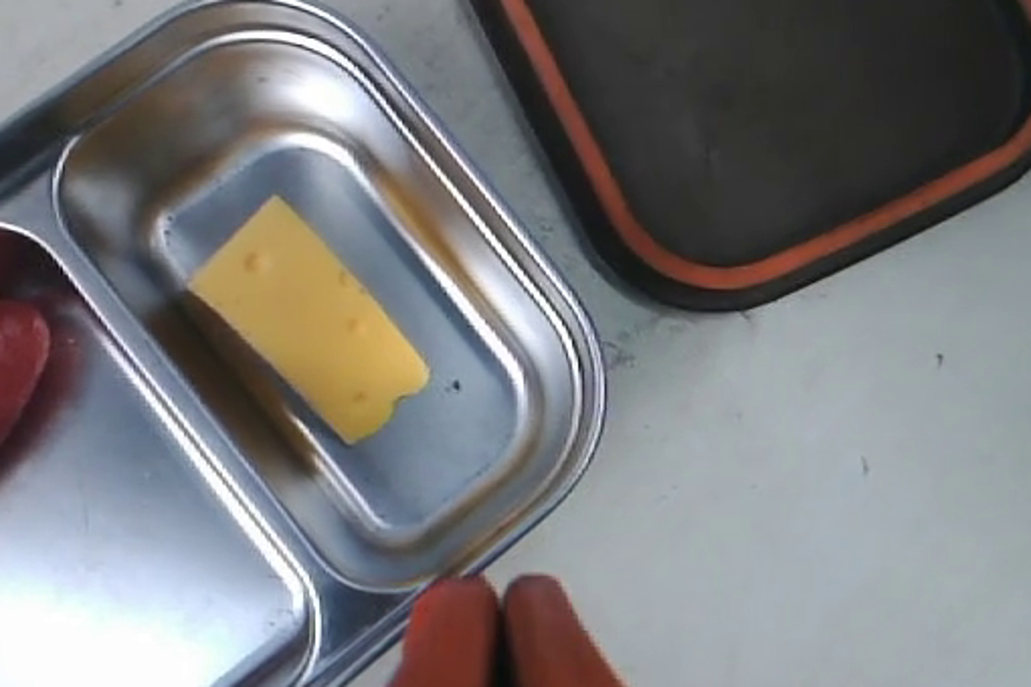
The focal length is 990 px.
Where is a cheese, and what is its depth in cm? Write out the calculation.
Position in the image: (277, 285)
Opposite edges: (272, 367), (357, 281)
Apparent span = √((357 - 272)² + (367 - 281)²) = 121 px
True span ≈ 3.2 cm
Depth = focal length · true span / apparent span = 990 · 3.2 / 121 = 26.2 cm
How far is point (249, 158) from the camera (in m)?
0.29
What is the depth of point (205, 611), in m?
0.28
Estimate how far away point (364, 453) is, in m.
0.29
